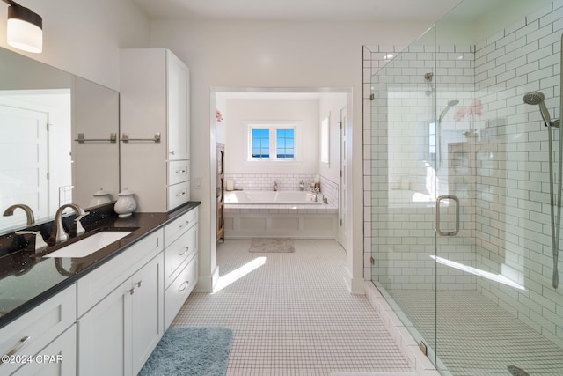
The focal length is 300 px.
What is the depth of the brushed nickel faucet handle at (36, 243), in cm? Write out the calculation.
Opposite edges: (22, 230), (42, 250)
True span: about 14.5 cm
Span in the image = sqrt((42 - 22)^2 + (250 - 230)^2) = 28 px
Depth = focal length * true span / span in the image = 300 * 14.5 / 28 = 155.4 cm
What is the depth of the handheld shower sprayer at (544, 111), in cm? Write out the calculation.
Opposite edges: (528, 92), (559, 127)
True span: about 27.2 cm
Span in the image = sqrt((559 - 528)^2 + (127 - 92)^2) = 47 px
Depth = focal length * true span / span in the image = 300 * 27.2 / 47 = 173.6 cm
